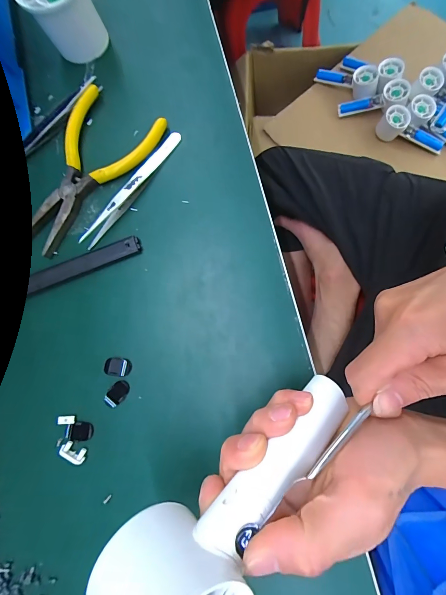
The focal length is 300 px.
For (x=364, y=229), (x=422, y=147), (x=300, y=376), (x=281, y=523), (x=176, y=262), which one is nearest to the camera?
(x=281, y=523)

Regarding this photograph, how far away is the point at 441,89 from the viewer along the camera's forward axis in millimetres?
592

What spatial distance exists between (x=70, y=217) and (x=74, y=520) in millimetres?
227

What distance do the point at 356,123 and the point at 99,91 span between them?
2.117ft

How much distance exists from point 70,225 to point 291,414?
0.756ft

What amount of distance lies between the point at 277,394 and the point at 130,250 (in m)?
0.159

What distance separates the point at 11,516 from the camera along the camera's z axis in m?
0.244

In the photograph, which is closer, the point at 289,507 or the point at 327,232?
the point at 289,507

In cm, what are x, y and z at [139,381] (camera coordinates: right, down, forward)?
(-6.2, 6.3, 24.3)

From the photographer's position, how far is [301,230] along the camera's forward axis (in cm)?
53.0

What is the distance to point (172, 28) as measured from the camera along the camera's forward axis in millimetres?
276

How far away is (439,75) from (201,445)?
88.2 centimetres

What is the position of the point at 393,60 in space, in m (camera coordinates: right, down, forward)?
(0.401, -0.559, 0.610)

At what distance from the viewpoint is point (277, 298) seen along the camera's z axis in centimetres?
23.3

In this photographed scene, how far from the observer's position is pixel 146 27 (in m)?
0.278

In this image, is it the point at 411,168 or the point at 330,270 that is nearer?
the point at 330,270

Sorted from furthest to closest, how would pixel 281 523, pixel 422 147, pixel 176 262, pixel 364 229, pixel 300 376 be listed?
1. pixel 422 147
2. pixel 364 229
3. pixel 176 262
4. pixel 300 376
5. pixel 281 523

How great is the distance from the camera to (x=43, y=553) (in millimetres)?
237

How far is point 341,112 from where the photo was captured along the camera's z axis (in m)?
0.677

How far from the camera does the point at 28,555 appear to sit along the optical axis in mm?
239

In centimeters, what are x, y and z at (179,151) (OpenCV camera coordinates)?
(-3.7, -13.2, 25.9)

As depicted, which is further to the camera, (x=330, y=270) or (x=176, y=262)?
(x=330, y=270)

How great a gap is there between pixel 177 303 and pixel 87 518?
160 mm
